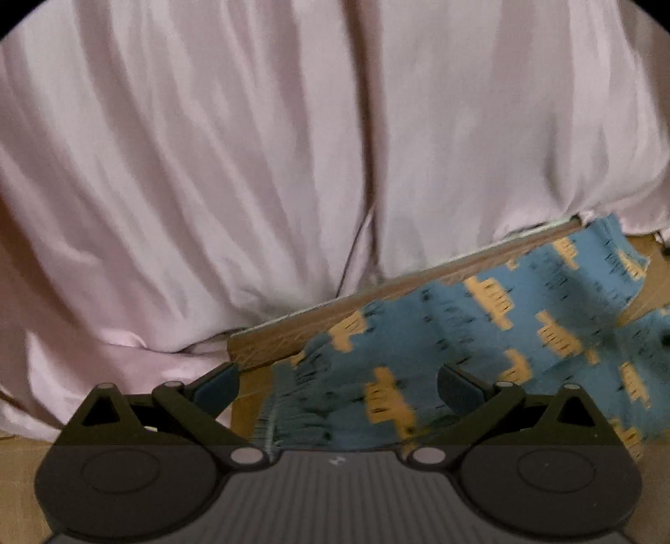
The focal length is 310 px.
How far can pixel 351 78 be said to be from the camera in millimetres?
188

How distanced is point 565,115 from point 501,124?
12.1 centimetres

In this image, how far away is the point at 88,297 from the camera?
0.669ft

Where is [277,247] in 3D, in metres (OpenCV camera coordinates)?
(-0.064, -0.043, 0.306)

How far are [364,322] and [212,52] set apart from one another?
28.8cm

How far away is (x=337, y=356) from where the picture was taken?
28.5cm

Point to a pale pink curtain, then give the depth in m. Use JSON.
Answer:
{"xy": [293, 147], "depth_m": 0.245}

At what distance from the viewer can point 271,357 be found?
12.48 inches

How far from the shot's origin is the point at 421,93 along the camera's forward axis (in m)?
0.204

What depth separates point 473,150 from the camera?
0.873ft

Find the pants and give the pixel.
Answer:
[482,335]

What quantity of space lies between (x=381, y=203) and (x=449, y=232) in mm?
112

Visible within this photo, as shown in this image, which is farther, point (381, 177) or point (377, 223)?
point (377, 223)

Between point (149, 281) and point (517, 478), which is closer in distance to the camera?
point (517, 478)

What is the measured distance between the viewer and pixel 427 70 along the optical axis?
0.188m

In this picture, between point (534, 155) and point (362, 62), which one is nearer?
point (362, 62)

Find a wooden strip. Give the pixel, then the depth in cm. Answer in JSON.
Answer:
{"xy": [335, 311], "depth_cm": 34.7}

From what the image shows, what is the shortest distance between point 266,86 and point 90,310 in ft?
0.830

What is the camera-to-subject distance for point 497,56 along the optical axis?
187 mm

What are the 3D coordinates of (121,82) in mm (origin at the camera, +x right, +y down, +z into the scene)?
(-155, -147, 136)
